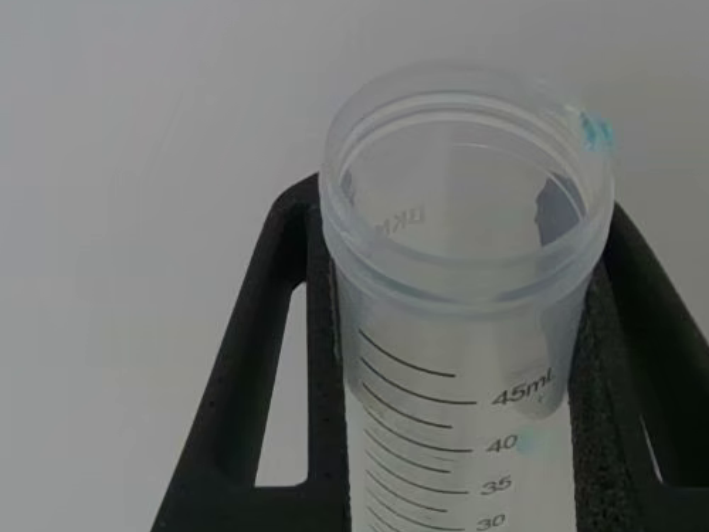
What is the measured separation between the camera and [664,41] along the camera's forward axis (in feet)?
1.365

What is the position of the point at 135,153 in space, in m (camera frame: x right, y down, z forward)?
(-0.073, -0.038, 0.307)

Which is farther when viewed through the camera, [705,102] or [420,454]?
[705,102]

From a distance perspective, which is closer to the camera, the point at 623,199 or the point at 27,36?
the point at 27,36

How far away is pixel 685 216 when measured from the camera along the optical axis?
0.434m

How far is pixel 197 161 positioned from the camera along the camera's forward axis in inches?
12.52

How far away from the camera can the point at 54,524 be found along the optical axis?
0.308 m

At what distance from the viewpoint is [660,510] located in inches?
2.96

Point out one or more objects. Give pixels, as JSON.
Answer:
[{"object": "clear plastic test tube", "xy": [464, 300]}]

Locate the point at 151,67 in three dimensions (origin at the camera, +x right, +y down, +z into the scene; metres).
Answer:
(-0.069, -0.067, 0.308)

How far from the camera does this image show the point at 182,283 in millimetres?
319

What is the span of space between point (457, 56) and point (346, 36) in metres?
0.050

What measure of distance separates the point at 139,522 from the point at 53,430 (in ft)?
0.154

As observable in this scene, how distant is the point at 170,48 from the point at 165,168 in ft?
0.133

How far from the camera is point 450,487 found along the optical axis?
121 mm

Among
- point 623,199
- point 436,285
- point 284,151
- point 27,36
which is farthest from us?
point 623,199

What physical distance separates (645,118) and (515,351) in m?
0.340

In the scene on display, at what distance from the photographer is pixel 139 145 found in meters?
0.308
